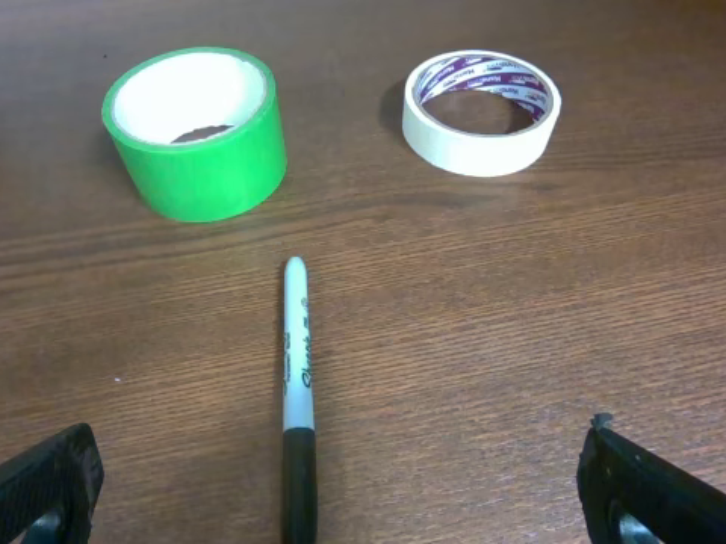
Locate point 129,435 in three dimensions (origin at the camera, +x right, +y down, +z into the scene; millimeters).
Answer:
(-97, 68, 198)

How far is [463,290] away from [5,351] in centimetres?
21.8

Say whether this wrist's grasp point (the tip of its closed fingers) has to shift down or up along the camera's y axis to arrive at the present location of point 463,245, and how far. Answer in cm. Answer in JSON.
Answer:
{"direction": "up", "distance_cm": 4.8}

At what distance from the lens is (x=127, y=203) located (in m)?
0.274

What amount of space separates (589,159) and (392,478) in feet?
0.718

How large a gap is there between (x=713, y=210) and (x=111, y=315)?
1.049 feet

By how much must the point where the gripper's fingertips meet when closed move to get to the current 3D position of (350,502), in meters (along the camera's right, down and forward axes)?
(0.000, 0.053, 0.091)

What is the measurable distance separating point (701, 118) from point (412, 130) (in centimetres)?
18.9

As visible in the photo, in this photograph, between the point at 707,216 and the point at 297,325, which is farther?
the point at 707,216

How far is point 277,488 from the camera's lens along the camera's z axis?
0.188 metres

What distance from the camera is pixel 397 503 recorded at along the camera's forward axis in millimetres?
186

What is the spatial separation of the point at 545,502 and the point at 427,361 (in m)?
0.070

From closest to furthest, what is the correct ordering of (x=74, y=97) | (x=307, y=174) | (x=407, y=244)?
(x=407, y=244) < (x=307, y=174) < (x=74, y=97)

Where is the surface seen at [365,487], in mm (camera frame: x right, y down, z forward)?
(1, 83, 189)

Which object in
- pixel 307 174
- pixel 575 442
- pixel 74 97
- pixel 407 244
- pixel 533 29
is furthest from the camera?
pixel 533 29

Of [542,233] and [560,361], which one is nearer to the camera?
[560,361]

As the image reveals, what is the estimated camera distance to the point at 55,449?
7.9cm

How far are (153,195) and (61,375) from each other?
10.0 centimetres

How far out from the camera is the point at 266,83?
25.3 cm

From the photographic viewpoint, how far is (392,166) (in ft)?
0.957

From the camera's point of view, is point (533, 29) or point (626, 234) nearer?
point (626, 234)

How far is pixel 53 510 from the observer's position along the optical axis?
79 mm

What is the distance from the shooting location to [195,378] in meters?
0.214

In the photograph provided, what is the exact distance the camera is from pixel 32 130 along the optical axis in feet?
1.024

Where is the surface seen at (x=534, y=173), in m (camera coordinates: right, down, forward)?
(0.100, -0.058, 0.289)

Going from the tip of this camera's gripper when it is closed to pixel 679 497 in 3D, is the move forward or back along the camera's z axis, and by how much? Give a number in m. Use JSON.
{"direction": "back", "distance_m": 0.025}

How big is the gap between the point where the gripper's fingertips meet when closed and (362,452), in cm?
10.8
